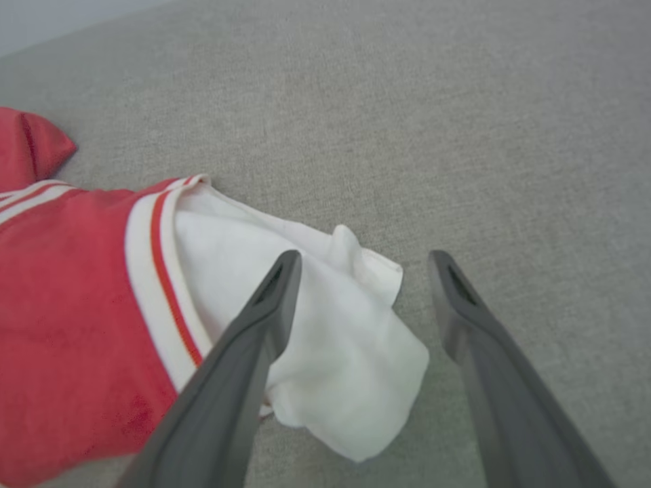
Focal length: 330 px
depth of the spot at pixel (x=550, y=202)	14.6 centimetres
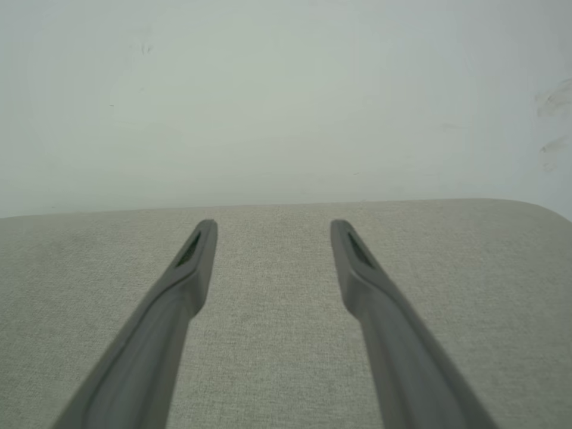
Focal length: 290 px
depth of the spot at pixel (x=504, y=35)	47.7 centimetres
